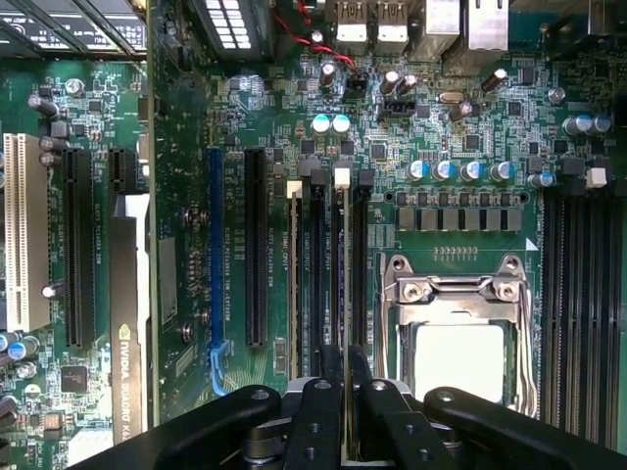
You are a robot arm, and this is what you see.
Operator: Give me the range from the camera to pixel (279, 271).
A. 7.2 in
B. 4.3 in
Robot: A
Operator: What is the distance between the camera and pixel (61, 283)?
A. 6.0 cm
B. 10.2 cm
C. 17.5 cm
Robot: C
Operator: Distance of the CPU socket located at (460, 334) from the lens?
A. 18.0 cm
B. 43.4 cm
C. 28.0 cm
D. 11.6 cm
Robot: A
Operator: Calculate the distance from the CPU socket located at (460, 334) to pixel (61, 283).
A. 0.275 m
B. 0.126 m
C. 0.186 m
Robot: C
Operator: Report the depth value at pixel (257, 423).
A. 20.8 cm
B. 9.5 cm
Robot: B
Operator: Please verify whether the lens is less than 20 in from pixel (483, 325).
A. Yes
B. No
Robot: A
